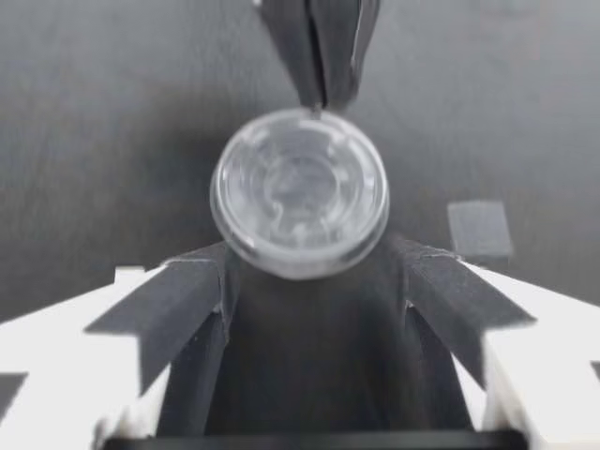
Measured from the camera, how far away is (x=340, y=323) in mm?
164

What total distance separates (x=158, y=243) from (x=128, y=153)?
3.1cm

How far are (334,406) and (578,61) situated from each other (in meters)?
0.14

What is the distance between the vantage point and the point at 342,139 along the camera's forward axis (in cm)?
15.2

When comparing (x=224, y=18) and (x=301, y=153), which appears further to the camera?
(x=224, y=18)

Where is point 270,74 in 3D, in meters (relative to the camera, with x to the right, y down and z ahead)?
(-0.016, -0.048, 0.196)

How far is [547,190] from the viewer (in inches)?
7.27

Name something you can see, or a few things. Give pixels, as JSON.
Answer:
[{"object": "cup", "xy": [300, 193]}]

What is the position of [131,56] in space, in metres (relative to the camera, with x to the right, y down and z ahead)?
(-0.061, -0.054, 0.196)

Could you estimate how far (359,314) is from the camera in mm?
165

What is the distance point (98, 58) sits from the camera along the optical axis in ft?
0.64

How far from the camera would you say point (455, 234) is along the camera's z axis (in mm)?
177

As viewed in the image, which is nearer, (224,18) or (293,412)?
(293,412)

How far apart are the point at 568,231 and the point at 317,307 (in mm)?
79

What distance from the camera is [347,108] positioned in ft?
0.63

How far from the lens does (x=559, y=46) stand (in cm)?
20.8

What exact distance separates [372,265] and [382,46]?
0.08 m

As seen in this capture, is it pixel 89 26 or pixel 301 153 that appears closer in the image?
pixel 301 153
